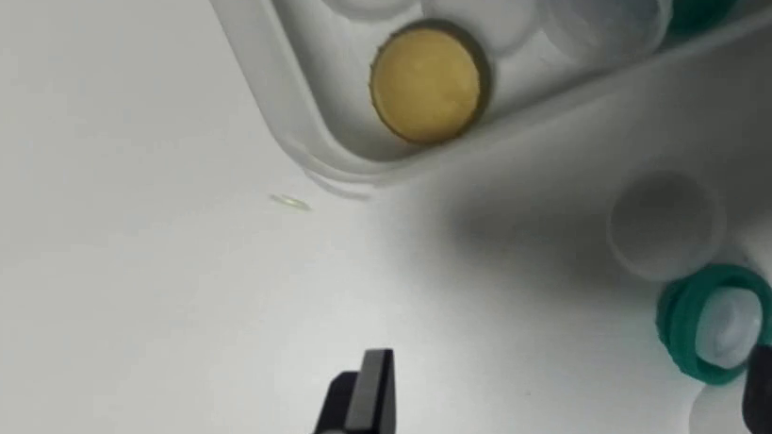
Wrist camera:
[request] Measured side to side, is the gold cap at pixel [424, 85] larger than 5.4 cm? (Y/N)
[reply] N
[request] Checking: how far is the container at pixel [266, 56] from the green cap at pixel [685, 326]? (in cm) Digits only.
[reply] 16.2
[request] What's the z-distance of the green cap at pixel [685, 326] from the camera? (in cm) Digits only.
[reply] 21.3
